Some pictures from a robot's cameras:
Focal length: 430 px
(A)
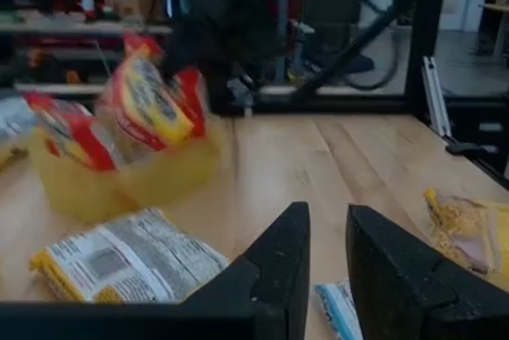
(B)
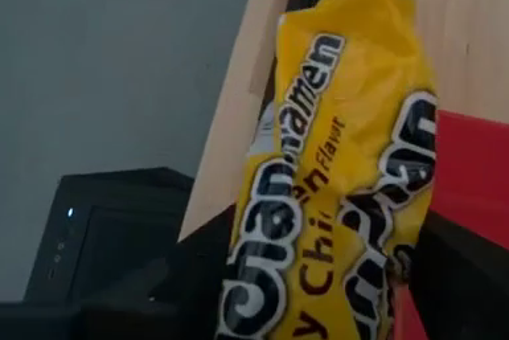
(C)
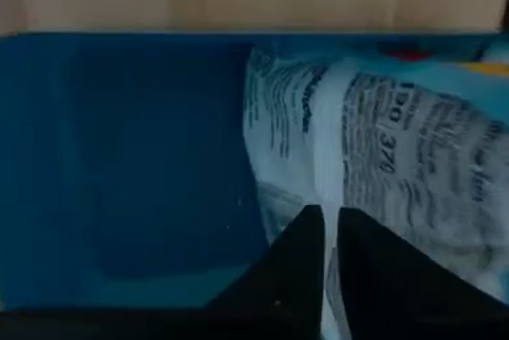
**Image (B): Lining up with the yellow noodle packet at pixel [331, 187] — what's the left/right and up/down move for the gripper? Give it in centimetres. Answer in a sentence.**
Correction is 0.4 cm left and 2.4 cm up.

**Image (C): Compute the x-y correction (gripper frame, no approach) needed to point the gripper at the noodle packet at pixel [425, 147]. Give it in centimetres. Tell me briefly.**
2.4 cm right and 1.8 cm up, roughly.

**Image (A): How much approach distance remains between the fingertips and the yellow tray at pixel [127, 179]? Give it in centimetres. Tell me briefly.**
About 28.1 cm.

